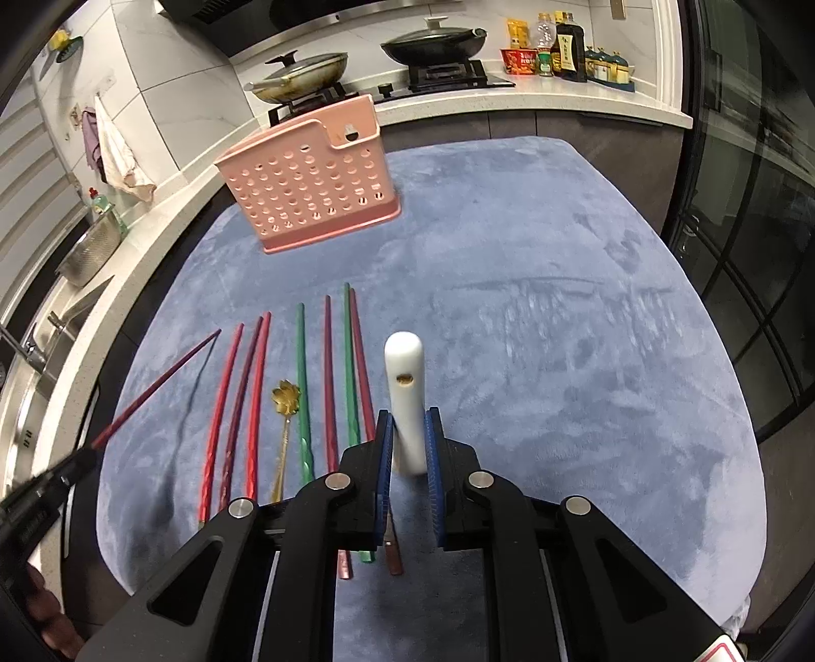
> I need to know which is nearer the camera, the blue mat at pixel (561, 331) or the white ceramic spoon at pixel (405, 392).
The white ceramic spoon is closer to the camera.
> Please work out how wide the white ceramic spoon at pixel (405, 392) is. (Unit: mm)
It's about 13 mm across.
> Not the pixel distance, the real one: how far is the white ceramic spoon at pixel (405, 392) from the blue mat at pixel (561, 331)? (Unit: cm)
Roughly 16.2 cm in a straight line.
